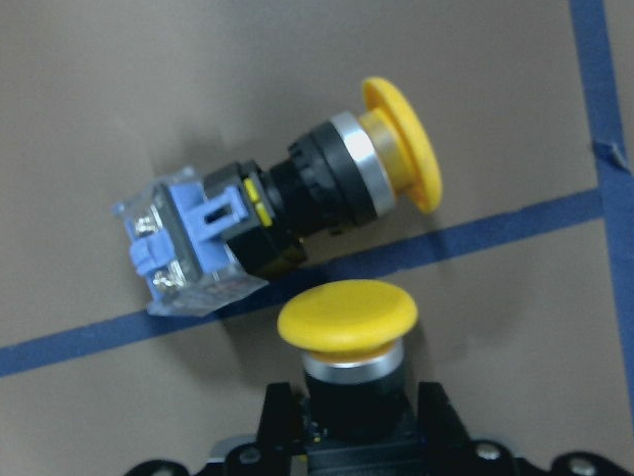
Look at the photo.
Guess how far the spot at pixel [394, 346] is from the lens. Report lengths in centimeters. 12.4 cm
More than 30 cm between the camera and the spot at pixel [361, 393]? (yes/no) no
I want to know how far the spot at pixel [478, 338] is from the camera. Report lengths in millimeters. 157 mm
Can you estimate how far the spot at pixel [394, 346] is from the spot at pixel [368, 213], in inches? 1.4 in
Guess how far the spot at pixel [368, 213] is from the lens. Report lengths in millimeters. 119 mm
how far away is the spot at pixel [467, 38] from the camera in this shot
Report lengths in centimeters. 14.2 cm
